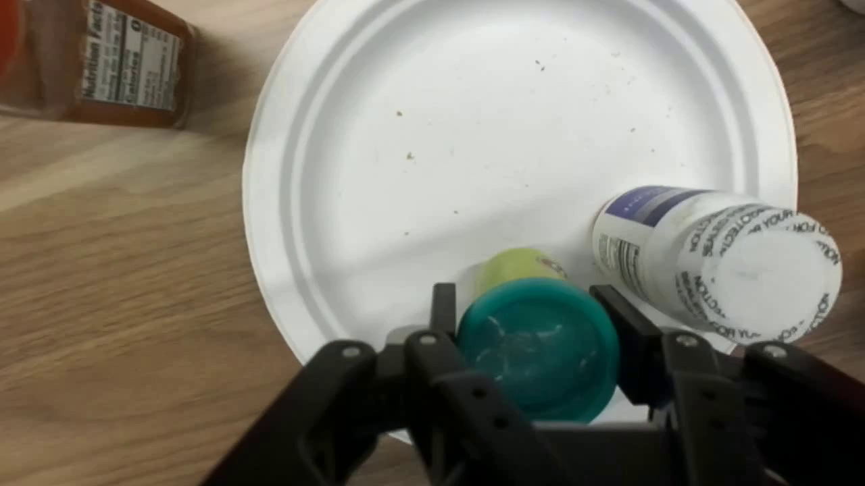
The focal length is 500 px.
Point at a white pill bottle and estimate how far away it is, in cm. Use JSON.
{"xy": [665, 237], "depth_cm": 15.4}
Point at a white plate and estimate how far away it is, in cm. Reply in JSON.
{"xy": [439, 148], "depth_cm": 20.7}
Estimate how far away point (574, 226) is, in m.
0.216
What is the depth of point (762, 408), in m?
0.114
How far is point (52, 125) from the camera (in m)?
0.202
